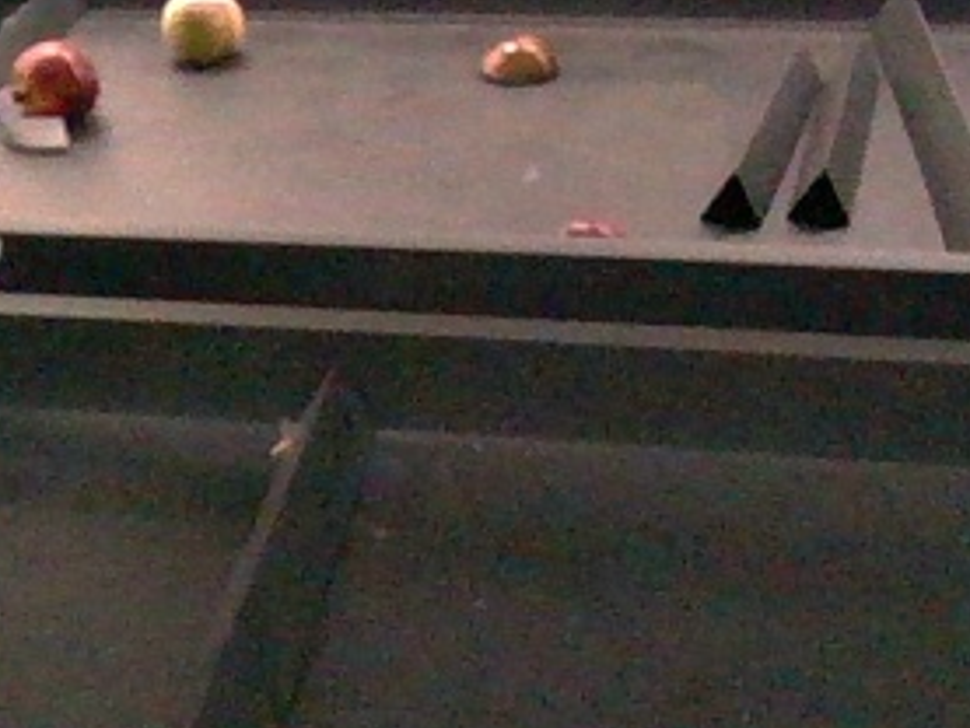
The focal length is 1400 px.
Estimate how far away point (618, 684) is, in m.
0.68
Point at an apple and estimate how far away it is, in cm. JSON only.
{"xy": [57, 85], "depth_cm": 129.6}
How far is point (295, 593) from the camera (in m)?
0.70
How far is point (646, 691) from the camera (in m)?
0.68
